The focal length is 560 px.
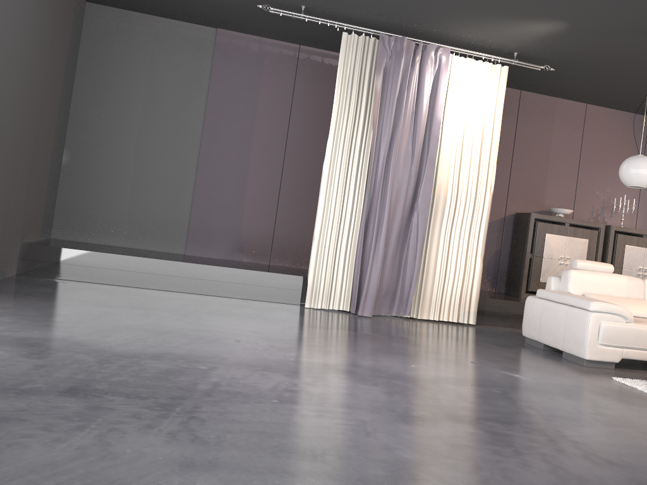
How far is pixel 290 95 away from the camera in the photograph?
679cm

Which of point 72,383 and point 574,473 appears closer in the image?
point 574,473

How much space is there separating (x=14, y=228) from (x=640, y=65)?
21.2 feet

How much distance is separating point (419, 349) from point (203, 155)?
3.60 meters

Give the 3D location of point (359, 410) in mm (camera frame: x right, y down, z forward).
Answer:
(166, 897, 2559)

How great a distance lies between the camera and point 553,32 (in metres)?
5.42

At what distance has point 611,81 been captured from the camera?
6.58 meters

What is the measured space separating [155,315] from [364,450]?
2.52 m

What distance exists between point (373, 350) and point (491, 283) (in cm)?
382

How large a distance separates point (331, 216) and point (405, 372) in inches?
98.6

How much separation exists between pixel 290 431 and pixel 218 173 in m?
4.76

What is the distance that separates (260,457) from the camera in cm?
190

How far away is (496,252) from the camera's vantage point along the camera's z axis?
24.1 feet

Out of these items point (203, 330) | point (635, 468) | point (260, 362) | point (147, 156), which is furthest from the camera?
point (147, 156)

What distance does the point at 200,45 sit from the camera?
21.6ft

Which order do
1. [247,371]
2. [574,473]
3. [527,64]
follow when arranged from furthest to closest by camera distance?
[527,64], [247,371], [574,473]

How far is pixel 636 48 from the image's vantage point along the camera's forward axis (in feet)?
18.2

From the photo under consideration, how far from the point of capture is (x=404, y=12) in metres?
5.44

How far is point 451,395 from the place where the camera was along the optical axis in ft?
10.0

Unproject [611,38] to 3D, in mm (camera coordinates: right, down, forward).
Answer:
(2766, -1695, 5366)

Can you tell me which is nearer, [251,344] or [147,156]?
[251,344]

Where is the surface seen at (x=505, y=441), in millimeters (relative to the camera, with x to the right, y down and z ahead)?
(784, 976, 2407)

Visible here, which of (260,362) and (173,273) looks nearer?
(260,362)
